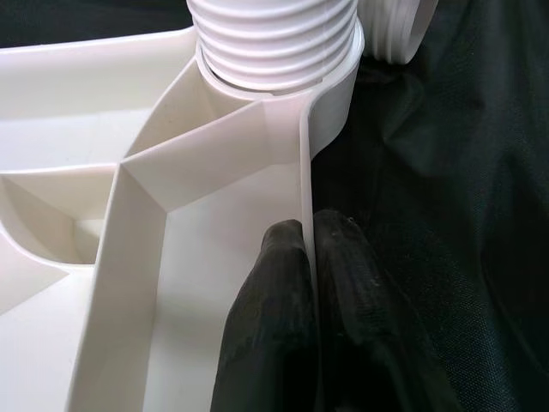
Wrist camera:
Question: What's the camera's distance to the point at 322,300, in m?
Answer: about 0.068 metres

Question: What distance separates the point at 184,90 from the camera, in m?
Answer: about 0.140 metres

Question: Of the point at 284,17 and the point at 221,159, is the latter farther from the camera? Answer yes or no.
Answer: yes

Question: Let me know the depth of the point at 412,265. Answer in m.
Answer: about 0.116 metres

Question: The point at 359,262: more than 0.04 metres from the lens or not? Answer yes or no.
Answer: yes

